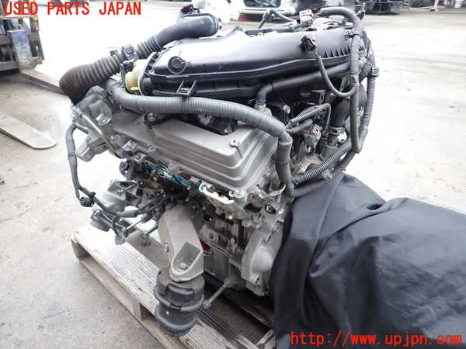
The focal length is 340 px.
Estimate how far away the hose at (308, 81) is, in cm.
80.1
